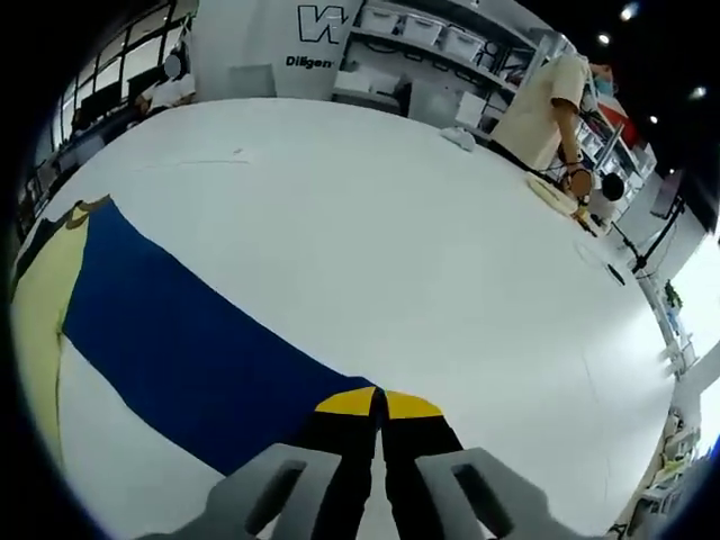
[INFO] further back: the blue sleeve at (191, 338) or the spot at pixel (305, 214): spot at pixel (305, 214)
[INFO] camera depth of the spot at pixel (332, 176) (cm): 29.1
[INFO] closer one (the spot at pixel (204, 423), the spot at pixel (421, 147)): spot at pixel (204, 423)
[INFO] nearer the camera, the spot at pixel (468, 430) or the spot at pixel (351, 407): spot at pixel (351, 407)
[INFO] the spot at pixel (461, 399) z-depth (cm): 14.7
